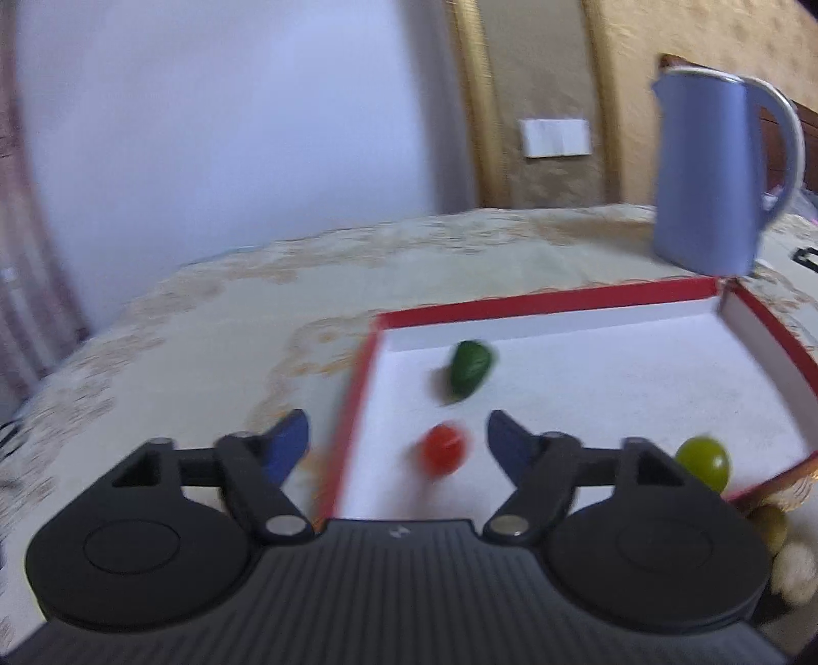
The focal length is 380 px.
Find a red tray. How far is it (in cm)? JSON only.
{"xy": [563, 300], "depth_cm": 27.9}
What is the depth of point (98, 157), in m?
0.73
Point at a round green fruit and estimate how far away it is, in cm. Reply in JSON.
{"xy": [704, 461], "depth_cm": 13.0}
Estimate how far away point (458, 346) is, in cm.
24.9
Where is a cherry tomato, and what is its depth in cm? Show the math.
Location: (444, 451)
Endpoints: (418, 453), (467, 448)
Span in the image = √((467 - 418)² + (453 - 448)²) = 49 px
Physical span ≈ 2.7 cm
Depth = focal length · physical span / span in the image = 380 · 2.7 / 49 = 20.9 cm
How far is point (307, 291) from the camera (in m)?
0.45
